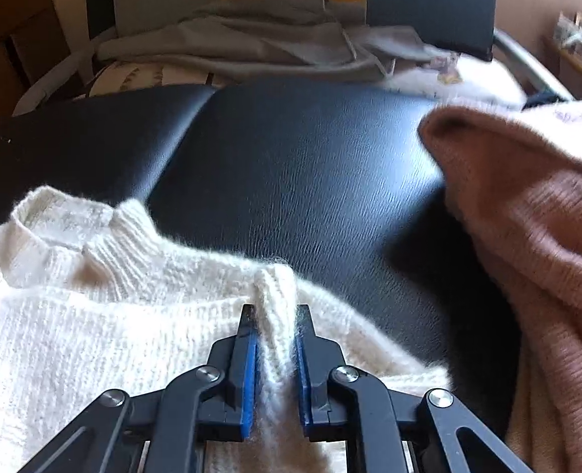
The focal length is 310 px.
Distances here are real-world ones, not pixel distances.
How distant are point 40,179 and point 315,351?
13.34 inches

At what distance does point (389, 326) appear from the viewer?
0.167m

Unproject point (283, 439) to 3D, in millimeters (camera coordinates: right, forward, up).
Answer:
(-2, 105, -81)

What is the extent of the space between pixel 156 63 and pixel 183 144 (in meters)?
0.486

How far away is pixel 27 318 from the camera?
0.127 m

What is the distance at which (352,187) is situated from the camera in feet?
0.748

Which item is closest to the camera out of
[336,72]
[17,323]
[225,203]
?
[17,323]

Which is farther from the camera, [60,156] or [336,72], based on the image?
[336,72]

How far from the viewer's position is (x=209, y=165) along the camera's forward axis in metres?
0.250

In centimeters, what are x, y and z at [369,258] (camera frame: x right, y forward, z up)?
(5.0, 19.4, -1.5)

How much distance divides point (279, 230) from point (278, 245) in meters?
0.013

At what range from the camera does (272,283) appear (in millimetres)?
130

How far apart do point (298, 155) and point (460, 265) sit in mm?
153

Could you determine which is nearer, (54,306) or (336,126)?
(54,306)

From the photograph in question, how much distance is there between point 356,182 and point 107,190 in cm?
21.3

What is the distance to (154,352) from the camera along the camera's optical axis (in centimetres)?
13.5

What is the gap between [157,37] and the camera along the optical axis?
59.6 centimetres

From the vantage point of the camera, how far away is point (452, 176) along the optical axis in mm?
167

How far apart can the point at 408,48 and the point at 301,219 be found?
545mm

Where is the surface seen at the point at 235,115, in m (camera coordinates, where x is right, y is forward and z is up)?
(-0.055, 0.290, 0.120)

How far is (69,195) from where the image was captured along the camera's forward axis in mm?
219

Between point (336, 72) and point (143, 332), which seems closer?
point (143, 332)

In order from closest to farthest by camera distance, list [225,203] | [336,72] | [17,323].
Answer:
[17,323], [225,203], [336,72]
